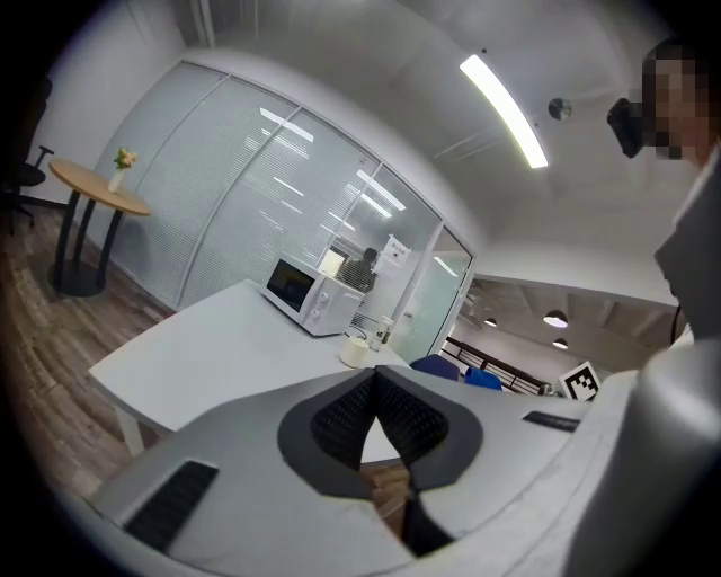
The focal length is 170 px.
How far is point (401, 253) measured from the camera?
6.331 feet

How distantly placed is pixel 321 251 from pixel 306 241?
16.7cm

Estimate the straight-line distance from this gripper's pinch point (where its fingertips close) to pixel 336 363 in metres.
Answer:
0.51

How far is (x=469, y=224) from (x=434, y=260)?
3.082 feet

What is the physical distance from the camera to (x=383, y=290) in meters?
1.92

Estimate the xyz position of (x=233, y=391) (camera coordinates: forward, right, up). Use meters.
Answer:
(0.223, -0.240, -0.189)

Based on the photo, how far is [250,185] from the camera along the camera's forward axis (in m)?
1.20

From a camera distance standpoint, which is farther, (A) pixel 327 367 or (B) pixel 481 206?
(B) pixel 481 206

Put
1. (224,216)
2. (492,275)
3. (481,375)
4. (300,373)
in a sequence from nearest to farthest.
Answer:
(481,375)
(300,373)
(224,216)
(492,275)

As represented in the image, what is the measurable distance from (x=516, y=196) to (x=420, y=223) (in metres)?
1.97

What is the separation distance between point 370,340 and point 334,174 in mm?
1548

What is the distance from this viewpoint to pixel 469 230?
2399 millimetres

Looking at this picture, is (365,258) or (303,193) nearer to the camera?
(303,193)

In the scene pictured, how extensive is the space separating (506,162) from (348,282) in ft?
9.20

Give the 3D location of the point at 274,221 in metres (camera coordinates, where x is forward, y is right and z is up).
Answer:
(1.341, -0.846, 0.561)

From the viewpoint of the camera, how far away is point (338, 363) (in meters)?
0.56

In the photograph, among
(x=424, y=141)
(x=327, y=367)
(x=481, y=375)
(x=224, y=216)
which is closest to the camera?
(x=481, y=375)

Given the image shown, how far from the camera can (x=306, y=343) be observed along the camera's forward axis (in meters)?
0.58

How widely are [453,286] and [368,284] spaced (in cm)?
146.8

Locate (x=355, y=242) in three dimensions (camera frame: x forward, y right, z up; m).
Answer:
(1.683, -0.144, 0.423)

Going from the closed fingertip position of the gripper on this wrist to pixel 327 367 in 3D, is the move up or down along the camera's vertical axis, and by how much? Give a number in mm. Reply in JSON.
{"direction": "down", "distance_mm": 207}

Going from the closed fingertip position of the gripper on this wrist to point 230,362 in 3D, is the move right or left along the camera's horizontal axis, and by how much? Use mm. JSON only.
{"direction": "left", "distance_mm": 301}

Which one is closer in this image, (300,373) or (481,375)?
(481,375)

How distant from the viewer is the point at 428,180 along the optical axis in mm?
1939

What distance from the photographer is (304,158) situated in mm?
1336

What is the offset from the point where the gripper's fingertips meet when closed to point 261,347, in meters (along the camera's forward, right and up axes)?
(0.292, -0.302, -0.119)

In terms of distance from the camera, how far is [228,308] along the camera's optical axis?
0.47 m
